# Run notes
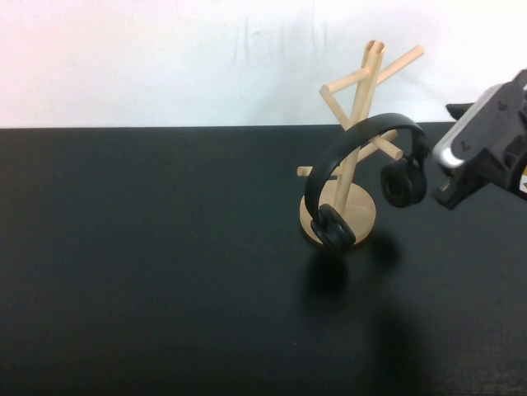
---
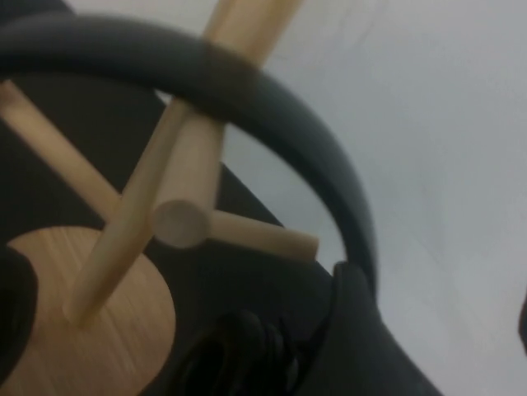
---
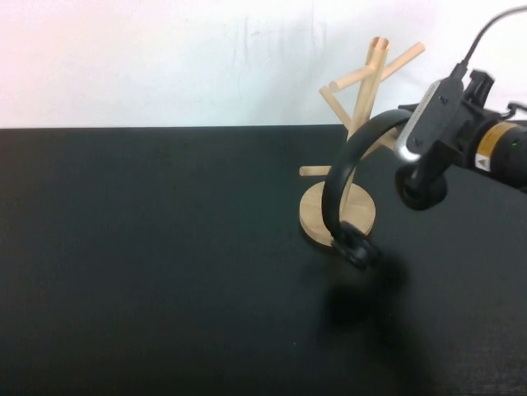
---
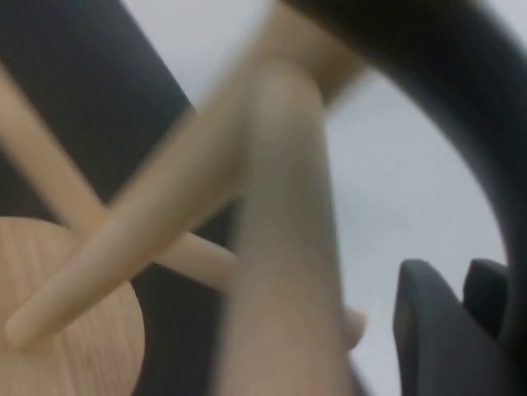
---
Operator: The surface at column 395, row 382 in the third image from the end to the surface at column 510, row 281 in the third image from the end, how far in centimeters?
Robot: I'd say 27.6 cm.
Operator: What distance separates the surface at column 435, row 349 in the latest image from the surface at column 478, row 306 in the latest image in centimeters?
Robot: Just about 1.7 cm.
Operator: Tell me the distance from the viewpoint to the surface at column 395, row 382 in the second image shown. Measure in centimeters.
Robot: About 7.3 cm.
